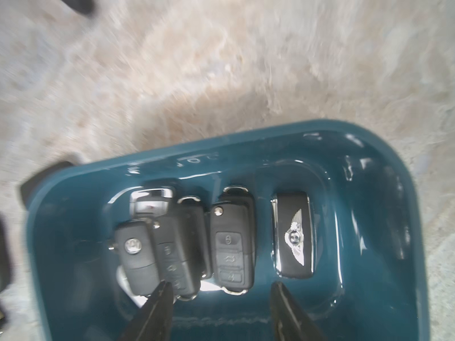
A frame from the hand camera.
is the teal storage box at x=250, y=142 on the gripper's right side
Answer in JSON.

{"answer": true}

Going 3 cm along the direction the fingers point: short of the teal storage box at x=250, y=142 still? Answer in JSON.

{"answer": true}

